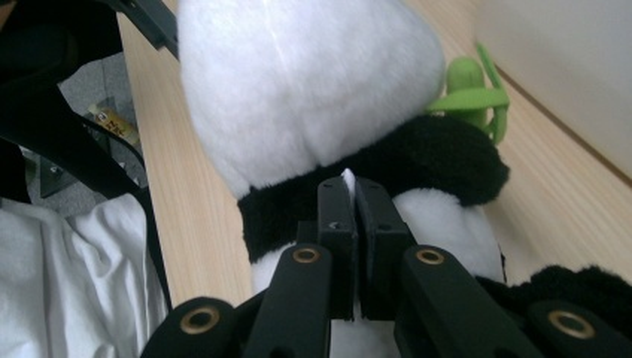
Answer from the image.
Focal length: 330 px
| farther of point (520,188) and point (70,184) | point (70,184) |
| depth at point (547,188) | 8.9 inches |
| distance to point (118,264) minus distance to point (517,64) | 3.6 inches |
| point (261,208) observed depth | 5.5 inches |
